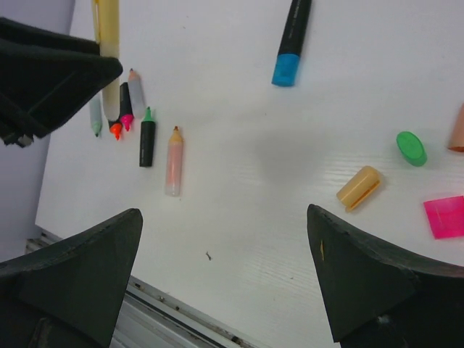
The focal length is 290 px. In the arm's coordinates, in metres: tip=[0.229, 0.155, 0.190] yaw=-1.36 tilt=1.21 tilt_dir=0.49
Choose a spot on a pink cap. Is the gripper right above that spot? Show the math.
Pink cap: at (445, 213)
Going straight down, the gripper lands at: (331, 227)
Gap right in the picture ≈ 0.093 m
Gap up in the picture ≈ 0.006 m
Picture right, in the arm's axes = (cos(yaw), sin(yaw)) = (cos(-1.36), sin(-1.36)) = (0.209, -0.978)
Picture up, in the arm's axes = (-sin(yaw), cos(yaw)) = (0.978, 0.209)
Move = gap right * picture right + gap up * picture up = 0.093 * (0.209, -0.978) + 0.006 * (0.978, 0.209) = (0.025, -0.090) m
Target = tip + move = (0.229, 0.155) + (0.025, -0.090) = (0.254, 0.065) m
Length of the move = sqrt(0.025^2 + (-0.090)^2) = 0.093 m
Lined up (within 0.02 m)? 0.093 >= 0.02, so no
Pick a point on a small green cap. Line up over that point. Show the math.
Small green cap: at (411, 148)
Going straight down, the gripper lands at: (331, 227)
Gap right in the picture ≈ 0.079 m
Gap up in the picture ≈ 0.056 m
Picture right, in the arm's axes = (cos(yaw), sin(yaw)) = (cos(-1.36), sin(-1.36)) = (0.209, -0.978)
Picture up, in the arm's axes = (-sin(yaw), cos(yaw)) = (0.978, 0.209)
Move = gap right * picture right + gap up * picture up = 0.079 * (0.209, -0.978) + 0.056 * (0.978, 0.209) = (0.071, -0.066) m
Target = tip + move = (0.229, 0.155) + (0.071, -0.066) = (0.300, 0.089) m
Length of the move = sqrt(0.071^2 + (-0.066)^2) = 0.097 m
Lined up already (within 0.02 m)? 0.097 >= 0.02, so no
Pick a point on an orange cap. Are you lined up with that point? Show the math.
Orange cap: at (117, 127)
Going straight down, the gripper lands at: (331, 227)
Gap right in the picture ≈ -0.358 m
Gap up in the picture ≈ 0.196 m
Picture right, in the arm's axes = (cos(yaw), sin(yaw)) = (cos(-1.36), sin(-1.36)) = (0.209, -0.978)
Picture up, in the arm's axes = (-sin(yaw), cos(yaw)) = (0.978, 0.209)
Move = gap right * picture right + gap up * picture up = -0.358 * (0.209, -0.978) + 0.196 * (0.978, 0.209) = (0.117, 0.391) m
Target = tip + move = (0.229, 0.155) + (0.117, 0.391) = (0.346, 0.546) m
Length of the move = sqrt(0.117^2 + 0.391^2) = 0.408 m
Lined up (within 0.02 m)? 0.408 >= 0.02, so no
